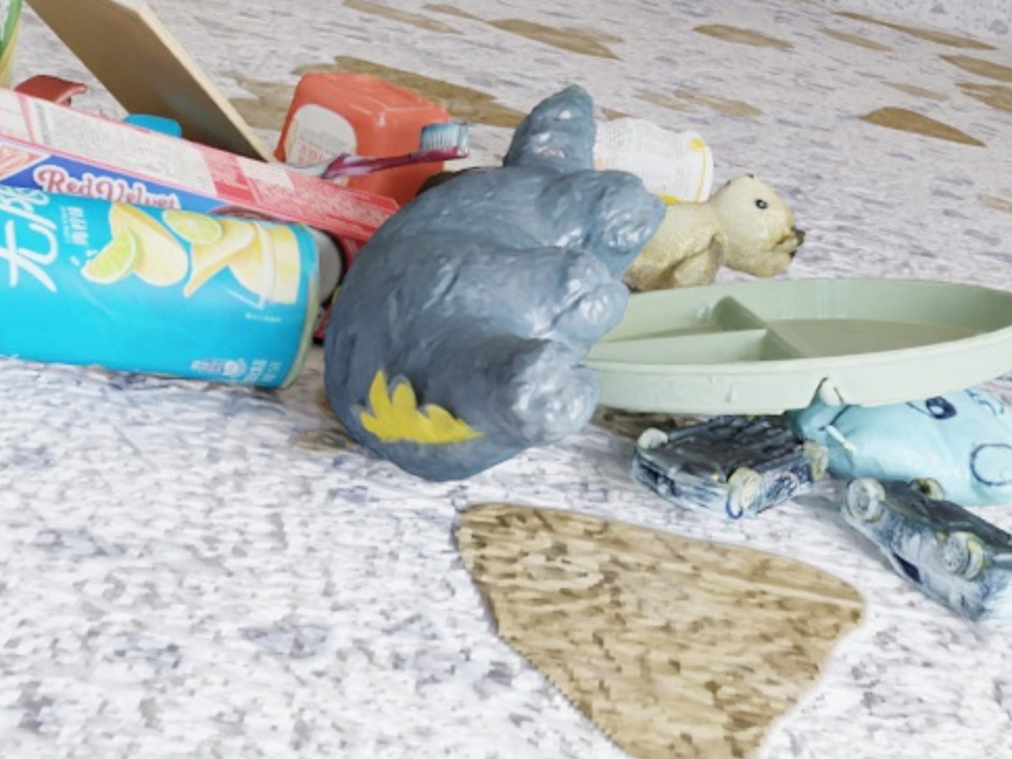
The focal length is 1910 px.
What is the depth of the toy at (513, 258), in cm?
75.3
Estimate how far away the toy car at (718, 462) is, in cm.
76.5
